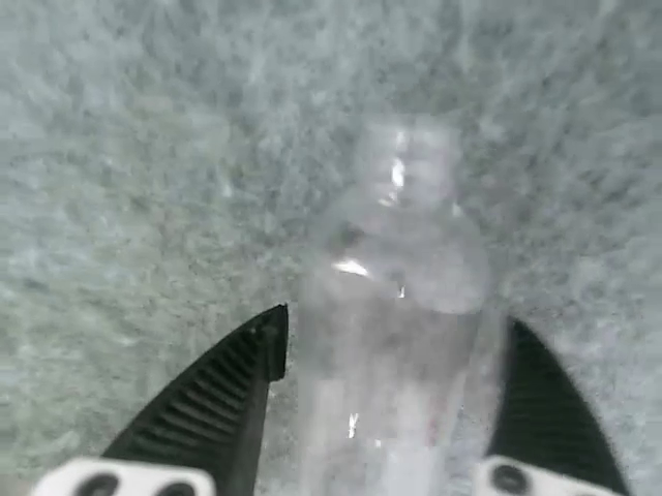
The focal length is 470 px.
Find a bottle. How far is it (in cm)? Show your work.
Location: (396, 279)
Opposite edges: (299, 306), (483, 306)
Size in the image = 483 − 299 = 184 px
Physical size ≈ 5.1 cm
Depth = focal length × physical size / size in the image = 470 × 5.1 / 184 = 13.0 cm
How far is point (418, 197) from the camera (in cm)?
12.2
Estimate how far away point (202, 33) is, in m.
0.11
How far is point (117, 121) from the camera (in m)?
0.12
